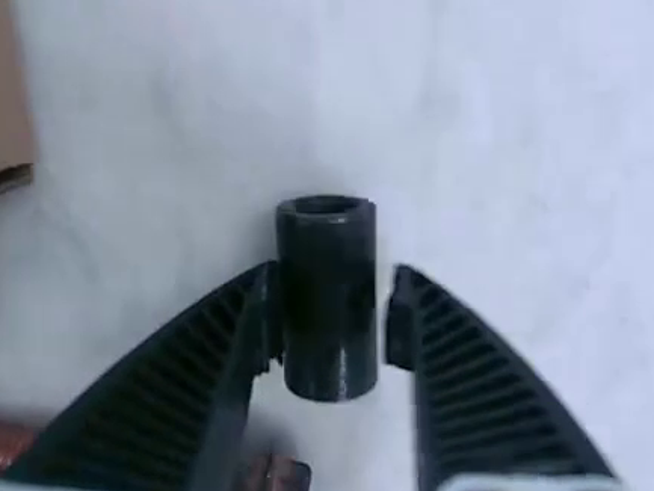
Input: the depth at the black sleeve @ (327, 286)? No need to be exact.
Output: 119 mm
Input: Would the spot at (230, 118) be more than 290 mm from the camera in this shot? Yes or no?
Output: no
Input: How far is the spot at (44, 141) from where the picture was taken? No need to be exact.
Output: 127 mm
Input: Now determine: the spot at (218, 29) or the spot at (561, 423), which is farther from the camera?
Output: the spot at (218, 29)
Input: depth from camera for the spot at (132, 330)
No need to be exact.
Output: 135 mm
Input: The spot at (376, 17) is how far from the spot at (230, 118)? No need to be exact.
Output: 32 mm
